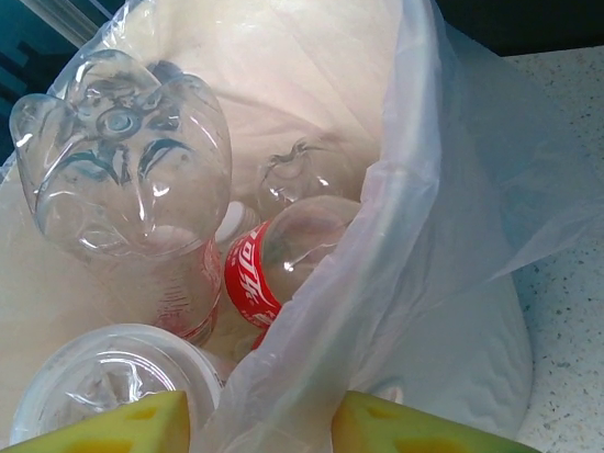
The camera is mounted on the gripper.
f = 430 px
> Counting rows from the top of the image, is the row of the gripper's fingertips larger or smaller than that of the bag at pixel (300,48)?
larger
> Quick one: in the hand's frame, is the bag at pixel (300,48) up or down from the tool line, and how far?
6.9 cm up
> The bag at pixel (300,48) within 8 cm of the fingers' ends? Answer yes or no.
no
